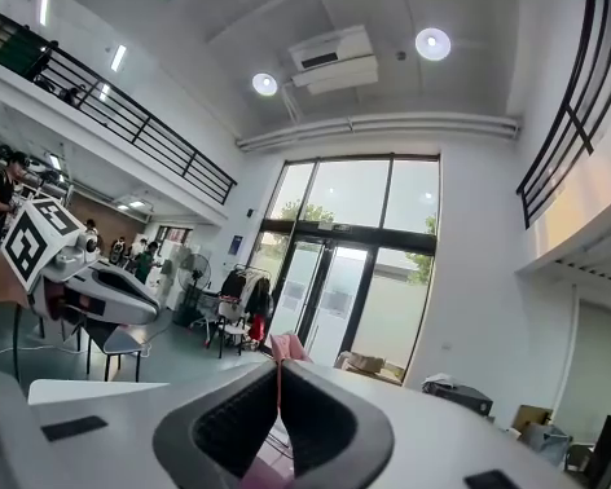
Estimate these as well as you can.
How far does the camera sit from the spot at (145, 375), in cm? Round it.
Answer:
About 133 centimeters
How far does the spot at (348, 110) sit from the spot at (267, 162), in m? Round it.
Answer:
About 2.33 meters
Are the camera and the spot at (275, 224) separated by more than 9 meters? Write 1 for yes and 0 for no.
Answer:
0
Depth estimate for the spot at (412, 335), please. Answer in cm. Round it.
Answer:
About 254 centimeters
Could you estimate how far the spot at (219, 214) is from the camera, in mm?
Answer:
About 4628 millimeters
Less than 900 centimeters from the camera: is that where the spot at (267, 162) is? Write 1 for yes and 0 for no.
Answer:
1
